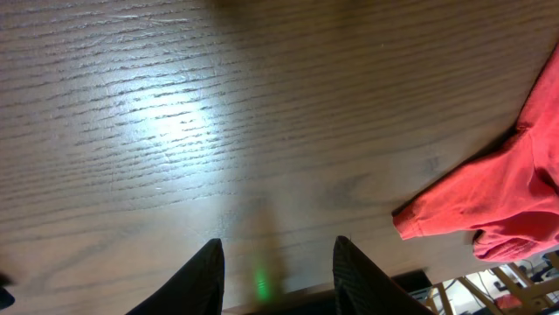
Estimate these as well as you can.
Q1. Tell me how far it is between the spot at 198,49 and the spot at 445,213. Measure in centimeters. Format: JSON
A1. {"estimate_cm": 24.1}

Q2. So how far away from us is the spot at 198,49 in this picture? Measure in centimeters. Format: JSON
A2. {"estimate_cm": 12.6}

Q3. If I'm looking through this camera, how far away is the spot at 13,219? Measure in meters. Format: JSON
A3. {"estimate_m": 0.163}

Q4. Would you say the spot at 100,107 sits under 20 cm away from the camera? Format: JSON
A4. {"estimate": true}

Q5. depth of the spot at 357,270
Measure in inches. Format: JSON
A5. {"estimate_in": 2.7}

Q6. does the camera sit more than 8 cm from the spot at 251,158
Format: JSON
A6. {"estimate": true}

